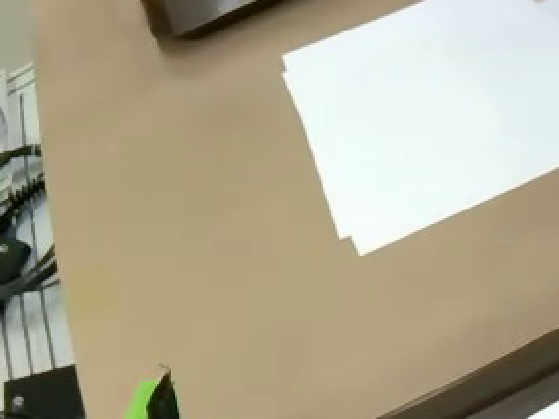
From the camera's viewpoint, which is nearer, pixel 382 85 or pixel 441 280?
pixel 441 280

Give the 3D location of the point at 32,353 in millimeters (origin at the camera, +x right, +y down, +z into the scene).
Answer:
(-279, 160, 757)

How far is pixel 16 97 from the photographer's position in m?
0.979

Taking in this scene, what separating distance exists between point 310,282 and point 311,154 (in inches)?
4.62

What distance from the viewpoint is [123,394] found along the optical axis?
52.8 centimetres

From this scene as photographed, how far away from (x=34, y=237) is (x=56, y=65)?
211 millimetres

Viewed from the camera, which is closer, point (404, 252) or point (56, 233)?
point (404, 252)

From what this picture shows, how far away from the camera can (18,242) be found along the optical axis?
0.828m

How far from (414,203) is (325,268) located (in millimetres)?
84

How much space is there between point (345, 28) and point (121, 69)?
0.792 ft

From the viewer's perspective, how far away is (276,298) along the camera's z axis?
531 mm

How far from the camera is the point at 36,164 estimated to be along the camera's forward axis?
89.1 cm

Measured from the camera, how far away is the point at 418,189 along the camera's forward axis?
1.770 feet

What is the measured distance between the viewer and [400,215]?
53.4cm

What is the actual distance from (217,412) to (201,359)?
1.75 inches

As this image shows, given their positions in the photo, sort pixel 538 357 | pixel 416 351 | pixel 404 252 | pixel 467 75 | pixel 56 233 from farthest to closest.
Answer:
pixel 56 233, pixel 467 75, pixel 404 252, pixel 416 351, pixel 538 357

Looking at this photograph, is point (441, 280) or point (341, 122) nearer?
point (441, 280)

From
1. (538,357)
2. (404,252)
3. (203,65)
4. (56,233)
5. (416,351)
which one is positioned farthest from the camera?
(203,65)

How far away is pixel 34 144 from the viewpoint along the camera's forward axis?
0.893 meters

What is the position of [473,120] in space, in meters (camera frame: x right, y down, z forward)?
(0.156, -0.072, 0.556)

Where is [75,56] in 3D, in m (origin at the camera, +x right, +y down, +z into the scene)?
(-0.232, -0.169, 0.767)

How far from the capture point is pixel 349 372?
1.581 feet
